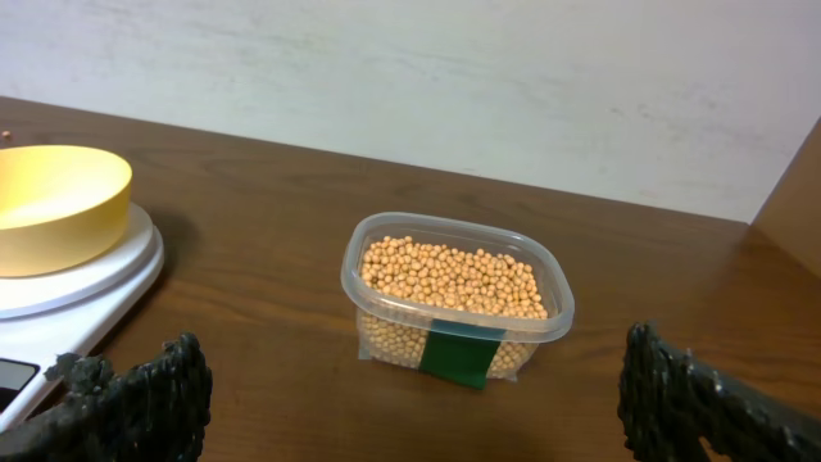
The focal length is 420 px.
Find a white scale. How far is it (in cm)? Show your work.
Pixel: (71, 289)
Edge pixels: (27, 277), (95, 343)
Apparent size = sqrt((95 - 27)^2 + (343 - 277)^2) = 95 px
Physical size ≈ 6.0 cm
Distance = focal length * physical size / apparent size = 420 * 6.0 / 95 = 26.5 cm
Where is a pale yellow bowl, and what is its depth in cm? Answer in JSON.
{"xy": [53, 204], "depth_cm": 31.4}
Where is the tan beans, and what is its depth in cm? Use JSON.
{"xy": [452, 279], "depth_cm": 31.1}
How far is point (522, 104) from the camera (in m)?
0.57
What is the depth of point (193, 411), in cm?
8.9
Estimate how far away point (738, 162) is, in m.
0.61
